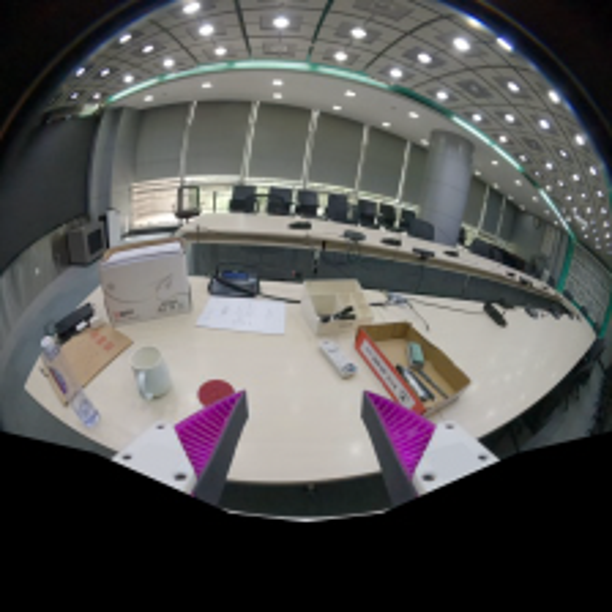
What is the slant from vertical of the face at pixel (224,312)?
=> 90 deg
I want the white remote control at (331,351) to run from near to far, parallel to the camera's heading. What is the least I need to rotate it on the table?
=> 31 deg
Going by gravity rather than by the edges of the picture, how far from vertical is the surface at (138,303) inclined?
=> 1 deg
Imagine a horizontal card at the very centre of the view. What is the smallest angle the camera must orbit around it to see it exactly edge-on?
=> 30 deg
